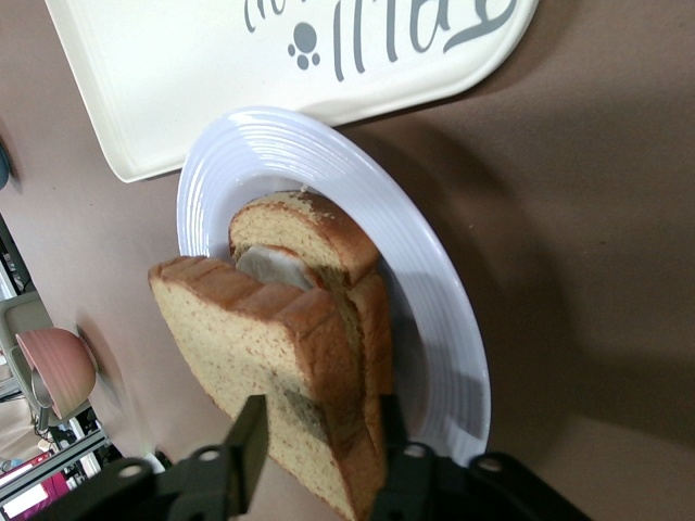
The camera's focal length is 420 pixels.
depth reading for the plate at (434,325) (mm):
156
viewer distance to the spot at (393,74) (mm):
162
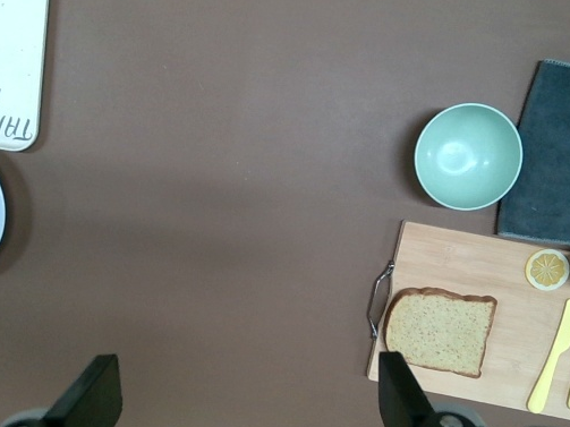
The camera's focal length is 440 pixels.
depth reading for the spot at (86,8) (mm):
573
viewer distance to the slice at (441,331) (mm):
621
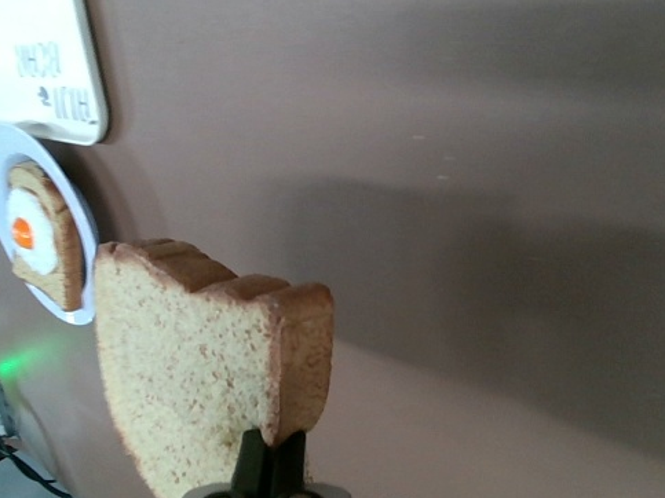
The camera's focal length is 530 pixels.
depth reading for the spot at (562,135) (mm):
244
viewer distance to the slice at (204,366) (mm):
168
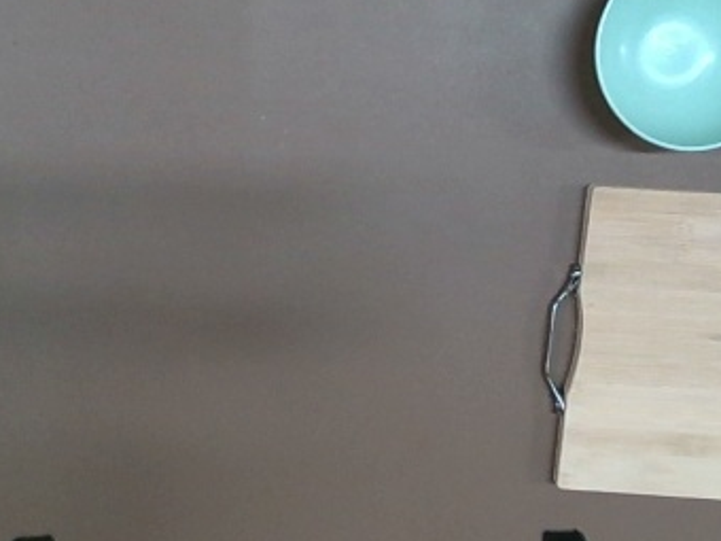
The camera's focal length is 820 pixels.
depth reading for the spot at (579,319) (mm):
610
viewer distance to the spot at (317,323) (mm):
624
